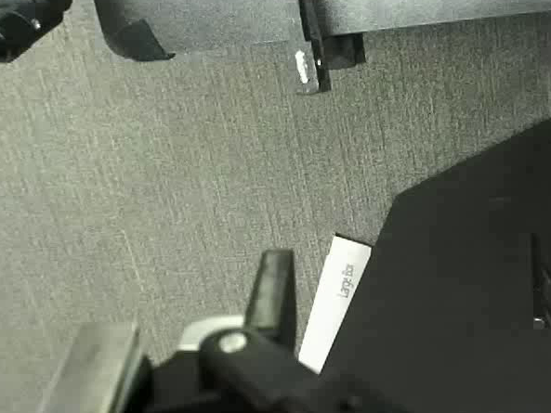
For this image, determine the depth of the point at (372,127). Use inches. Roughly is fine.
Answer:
around 50 inches
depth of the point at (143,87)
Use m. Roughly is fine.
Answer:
around 1.39 meters
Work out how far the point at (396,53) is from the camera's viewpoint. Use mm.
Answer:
around 1199 millimeters
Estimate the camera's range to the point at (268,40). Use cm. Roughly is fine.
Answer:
around 47 centimeters
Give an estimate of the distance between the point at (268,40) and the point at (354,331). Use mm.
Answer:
around 396 millimeters
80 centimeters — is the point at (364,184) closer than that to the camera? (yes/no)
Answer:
no
